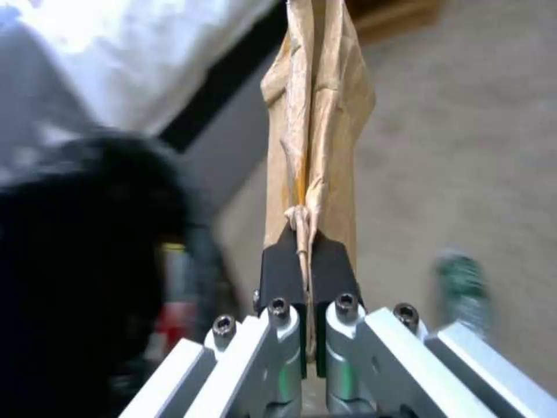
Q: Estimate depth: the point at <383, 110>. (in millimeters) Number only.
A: 870
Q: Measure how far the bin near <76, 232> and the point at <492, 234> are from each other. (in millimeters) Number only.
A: 600
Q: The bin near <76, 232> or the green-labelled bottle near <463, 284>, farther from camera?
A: green-labelled bottle
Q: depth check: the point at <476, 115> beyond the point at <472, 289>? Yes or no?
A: Yes
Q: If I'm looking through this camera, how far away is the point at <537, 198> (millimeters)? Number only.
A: 481
